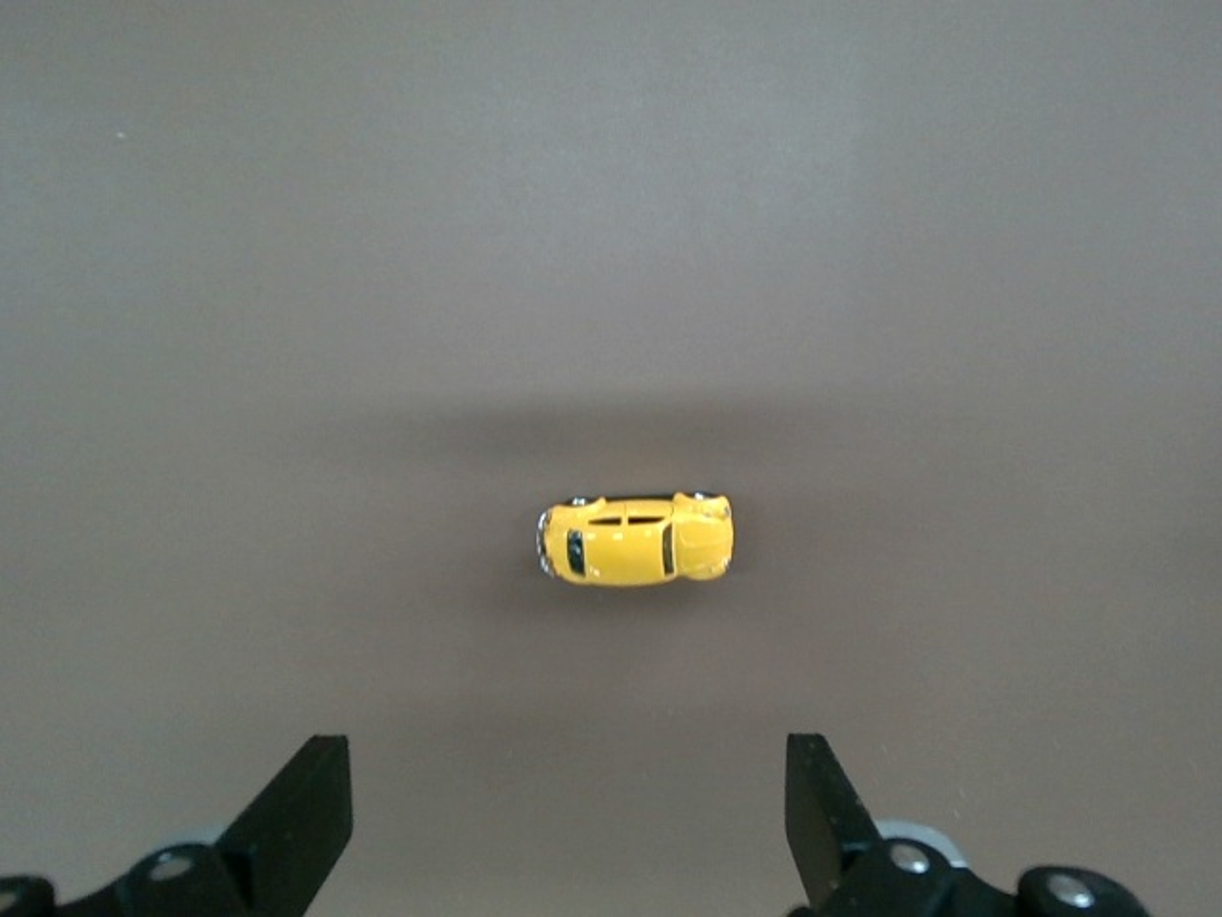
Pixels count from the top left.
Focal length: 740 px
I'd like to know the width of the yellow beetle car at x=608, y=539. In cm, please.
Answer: about 4.9 centimetres
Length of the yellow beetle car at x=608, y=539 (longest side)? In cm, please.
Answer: about 10.9 centimetres
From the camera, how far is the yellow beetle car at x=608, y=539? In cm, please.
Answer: about 39.5 centimetres
